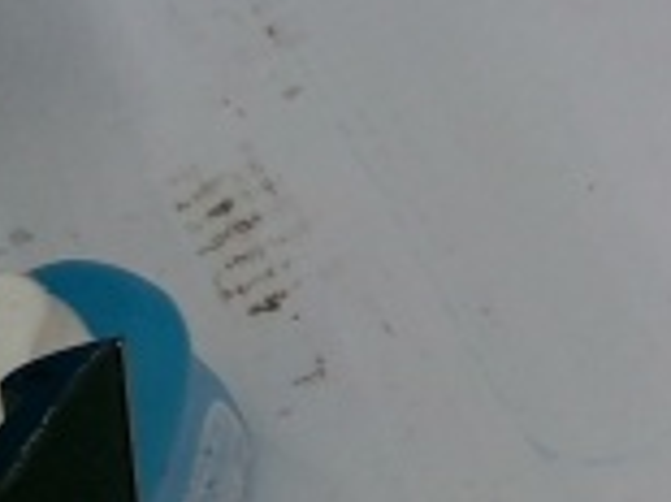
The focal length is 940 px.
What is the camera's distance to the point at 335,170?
0.393 m

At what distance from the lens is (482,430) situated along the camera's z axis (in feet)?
1.150

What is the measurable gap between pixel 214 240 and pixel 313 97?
0.077m

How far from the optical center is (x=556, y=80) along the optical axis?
409mm

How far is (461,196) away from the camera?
0.388m

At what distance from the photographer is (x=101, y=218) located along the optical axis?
0.385m

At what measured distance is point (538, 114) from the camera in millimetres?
403

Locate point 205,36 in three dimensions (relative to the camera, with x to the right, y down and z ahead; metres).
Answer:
(-0.056, -0.092, 0.419)

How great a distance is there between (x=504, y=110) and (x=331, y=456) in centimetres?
16.5

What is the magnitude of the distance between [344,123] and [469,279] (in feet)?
0.282

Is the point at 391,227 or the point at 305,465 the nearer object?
the point at 305,465

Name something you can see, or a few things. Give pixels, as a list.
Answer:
- bottle (196,469)

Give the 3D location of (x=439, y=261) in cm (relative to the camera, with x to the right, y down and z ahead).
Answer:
(4.2, 0.5, 37.7)

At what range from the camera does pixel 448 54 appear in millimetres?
415

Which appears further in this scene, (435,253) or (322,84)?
(322,84)

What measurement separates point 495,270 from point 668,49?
0.433 feet

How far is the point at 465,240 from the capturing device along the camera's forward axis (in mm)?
381
